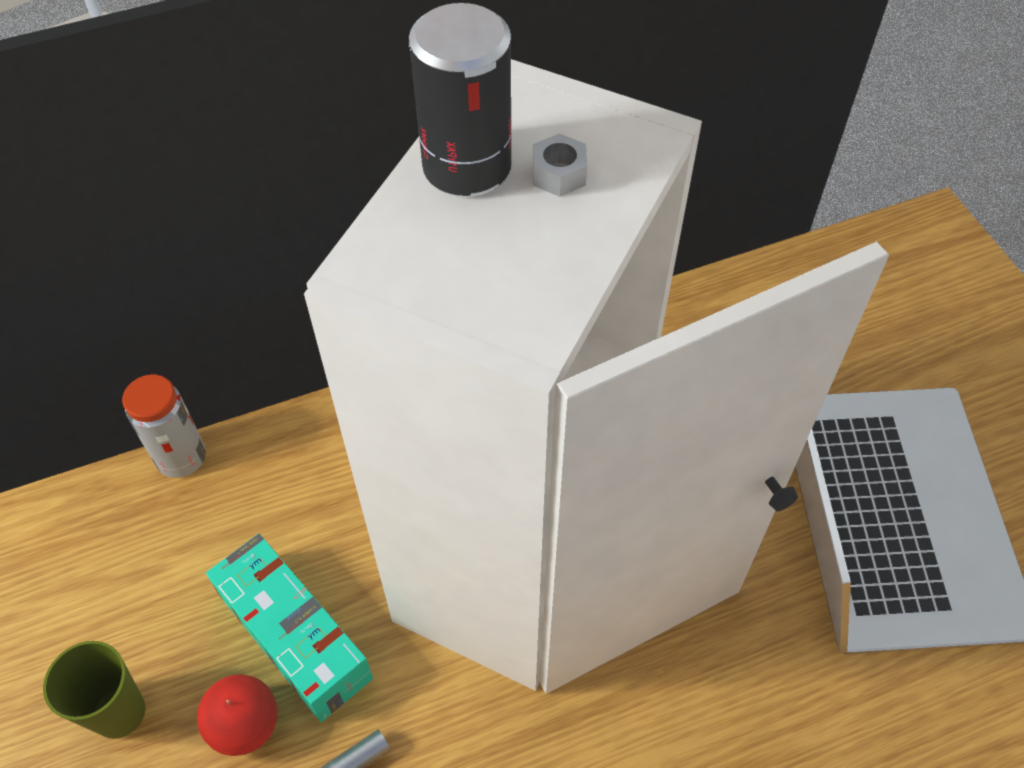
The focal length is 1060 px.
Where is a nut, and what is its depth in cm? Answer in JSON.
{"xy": [563, 154], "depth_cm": 78.2}
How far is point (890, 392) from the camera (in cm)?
138.7
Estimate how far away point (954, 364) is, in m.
1.426
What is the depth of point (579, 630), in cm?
106.0
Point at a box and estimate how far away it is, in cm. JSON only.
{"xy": [291, 626], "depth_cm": 115.5}
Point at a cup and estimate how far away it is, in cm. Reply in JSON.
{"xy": [92, 687], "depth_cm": 115.5}
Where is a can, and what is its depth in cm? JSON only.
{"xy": [463, 97], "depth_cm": 68.9}
